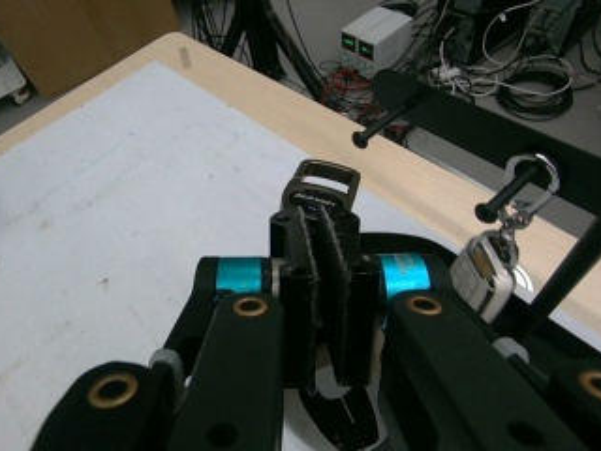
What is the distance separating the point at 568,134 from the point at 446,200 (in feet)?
3.61

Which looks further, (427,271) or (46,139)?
(46,139)

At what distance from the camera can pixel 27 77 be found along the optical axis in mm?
1666

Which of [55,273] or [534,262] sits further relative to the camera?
[55,273]

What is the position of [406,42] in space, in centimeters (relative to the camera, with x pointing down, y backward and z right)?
(-65.9, -149.7, 37.8)

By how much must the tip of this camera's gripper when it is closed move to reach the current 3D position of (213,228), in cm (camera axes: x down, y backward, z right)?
(-0.4, -29.4, -8.8)

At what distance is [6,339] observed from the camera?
36.0cm

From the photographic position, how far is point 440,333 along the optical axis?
0.06m

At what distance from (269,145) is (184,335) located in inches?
16.14

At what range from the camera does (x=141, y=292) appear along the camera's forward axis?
0.37m

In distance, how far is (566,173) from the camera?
0.17 metres

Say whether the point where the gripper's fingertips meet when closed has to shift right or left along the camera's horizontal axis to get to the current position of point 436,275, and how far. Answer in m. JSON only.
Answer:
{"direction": "right", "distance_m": 0.028}

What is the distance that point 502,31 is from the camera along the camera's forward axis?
1.43 m

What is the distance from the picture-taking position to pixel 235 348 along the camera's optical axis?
0.06 metres

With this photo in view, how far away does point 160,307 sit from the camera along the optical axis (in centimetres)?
35.8

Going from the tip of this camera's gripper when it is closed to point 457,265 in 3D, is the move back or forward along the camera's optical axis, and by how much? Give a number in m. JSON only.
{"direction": "forward", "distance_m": 0.140}

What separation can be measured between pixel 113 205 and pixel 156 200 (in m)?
0.05

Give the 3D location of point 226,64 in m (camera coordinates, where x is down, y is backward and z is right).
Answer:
(-0.243, -0.608, -0.113)

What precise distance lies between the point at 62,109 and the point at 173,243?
0.36 metres

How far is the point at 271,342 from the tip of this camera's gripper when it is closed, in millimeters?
52

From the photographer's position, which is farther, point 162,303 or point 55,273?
point 55,273

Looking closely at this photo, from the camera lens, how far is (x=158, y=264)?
0.39 m

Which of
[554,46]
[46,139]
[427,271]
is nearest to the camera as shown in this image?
[427,271]

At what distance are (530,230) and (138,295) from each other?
36.4cm

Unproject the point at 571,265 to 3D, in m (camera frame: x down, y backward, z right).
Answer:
(0.020, -0.214, 0.135)

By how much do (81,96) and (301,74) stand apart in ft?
3.08

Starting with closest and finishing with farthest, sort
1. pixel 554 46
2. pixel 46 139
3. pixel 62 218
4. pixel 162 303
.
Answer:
1. pixel 162 303
2. pixel 62 218
3. pixel 46 139
4. pixel 554 46
